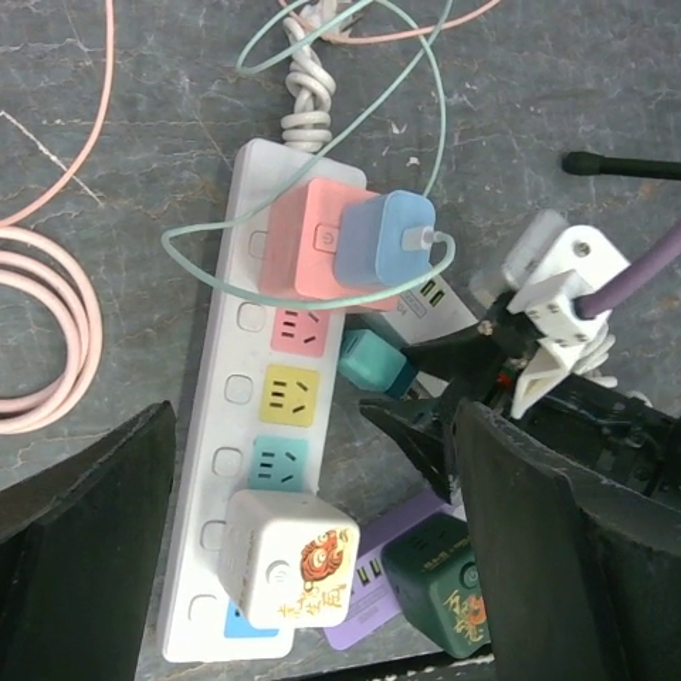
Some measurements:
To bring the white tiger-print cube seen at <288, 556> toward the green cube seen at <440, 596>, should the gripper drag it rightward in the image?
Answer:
yes
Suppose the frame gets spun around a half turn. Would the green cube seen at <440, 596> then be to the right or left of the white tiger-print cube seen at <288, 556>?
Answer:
left
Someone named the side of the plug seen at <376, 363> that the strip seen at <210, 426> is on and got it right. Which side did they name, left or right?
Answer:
left
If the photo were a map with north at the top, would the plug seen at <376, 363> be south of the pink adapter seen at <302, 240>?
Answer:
yes
